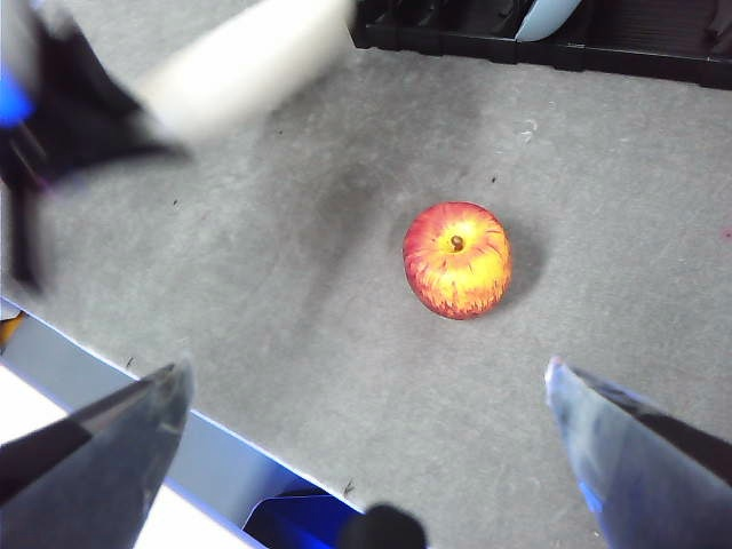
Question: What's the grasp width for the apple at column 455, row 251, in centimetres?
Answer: The real-world width of the apple at column 455, row 251 is close to 6.4 cm.

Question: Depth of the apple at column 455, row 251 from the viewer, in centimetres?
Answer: Relative to the camera, the apple at column 455, row 251 sits at a depth of 31.9 cm.

